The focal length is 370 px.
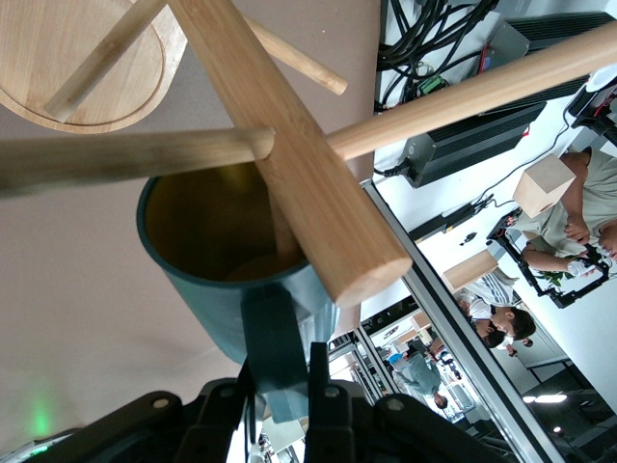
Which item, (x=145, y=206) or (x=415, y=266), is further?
(x=415, y=266)

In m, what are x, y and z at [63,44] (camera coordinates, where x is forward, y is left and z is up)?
(0.270, 0.181, 0.139)

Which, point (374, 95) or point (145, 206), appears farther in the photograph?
point (374, 95)

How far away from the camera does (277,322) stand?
120 mm

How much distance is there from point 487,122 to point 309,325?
0.58 metres

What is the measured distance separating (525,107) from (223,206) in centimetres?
63.6

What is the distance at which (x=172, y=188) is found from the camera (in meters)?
0.15

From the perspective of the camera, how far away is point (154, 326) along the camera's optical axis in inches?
29.52

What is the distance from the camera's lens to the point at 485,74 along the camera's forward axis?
0.10 m

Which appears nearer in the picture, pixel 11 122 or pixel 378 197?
pixel 11 122

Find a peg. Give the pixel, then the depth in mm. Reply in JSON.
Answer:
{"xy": [134, 159], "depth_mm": 79}

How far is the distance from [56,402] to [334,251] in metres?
1.00

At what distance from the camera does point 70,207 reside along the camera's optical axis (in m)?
0.41

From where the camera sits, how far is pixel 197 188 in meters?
0.17

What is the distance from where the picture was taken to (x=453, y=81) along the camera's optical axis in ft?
1.84

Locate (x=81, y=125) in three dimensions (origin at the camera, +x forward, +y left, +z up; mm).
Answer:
(325, 202, 96)

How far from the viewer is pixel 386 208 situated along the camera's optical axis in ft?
2.12

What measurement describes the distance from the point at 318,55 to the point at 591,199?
1610mm

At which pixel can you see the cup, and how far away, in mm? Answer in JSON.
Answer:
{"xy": [212, 288], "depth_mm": 119}
